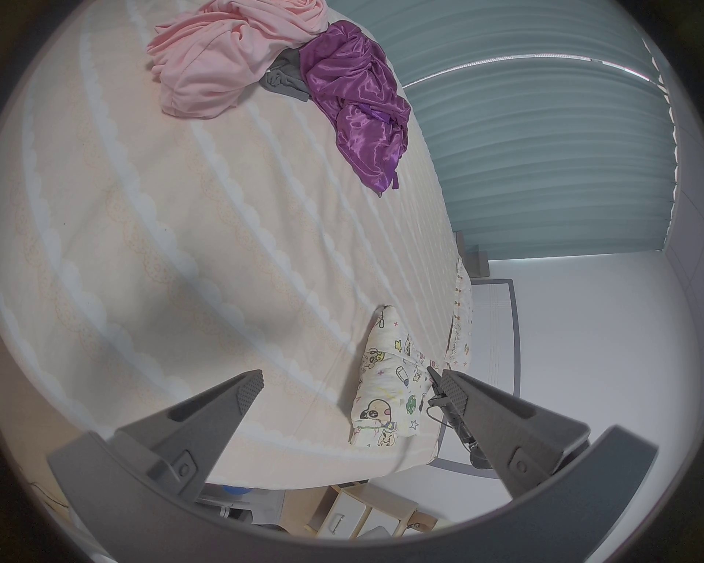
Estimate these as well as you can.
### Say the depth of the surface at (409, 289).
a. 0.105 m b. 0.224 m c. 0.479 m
c

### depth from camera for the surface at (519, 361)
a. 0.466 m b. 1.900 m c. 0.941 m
c

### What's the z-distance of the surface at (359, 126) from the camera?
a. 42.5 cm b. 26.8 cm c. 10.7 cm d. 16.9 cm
b

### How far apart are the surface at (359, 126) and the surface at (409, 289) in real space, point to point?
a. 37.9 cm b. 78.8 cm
a

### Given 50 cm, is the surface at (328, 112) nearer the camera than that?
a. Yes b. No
a

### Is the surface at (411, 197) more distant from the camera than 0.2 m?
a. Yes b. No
a

